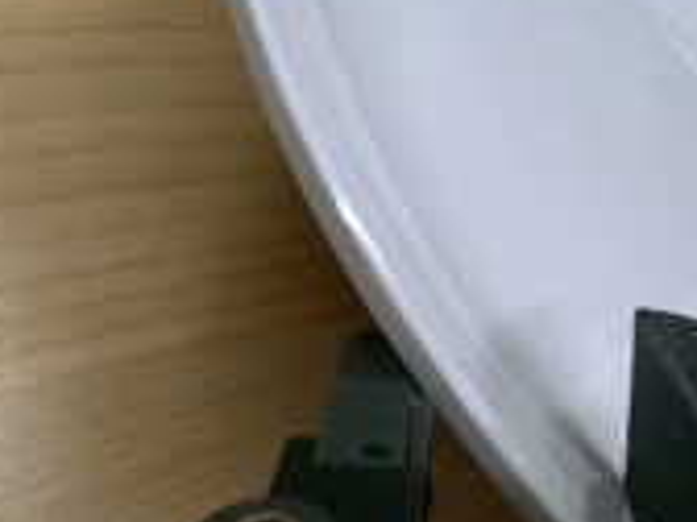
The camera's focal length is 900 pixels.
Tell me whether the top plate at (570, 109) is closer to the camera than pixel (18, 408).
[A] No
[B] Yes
[A]
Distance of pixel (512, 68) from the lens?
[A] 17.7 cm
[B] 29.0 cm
[A]
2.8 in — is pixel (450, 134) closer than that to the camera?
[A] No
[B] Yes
[A]
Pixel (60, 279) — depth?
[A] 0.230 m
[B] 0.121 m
[B]
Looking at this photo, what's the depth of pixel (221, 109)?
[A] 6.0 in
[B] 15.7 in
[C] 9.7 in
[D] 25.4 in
[A]
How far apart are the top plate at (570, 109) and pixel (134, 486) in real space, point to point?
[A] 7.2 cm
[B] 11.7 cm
[B]
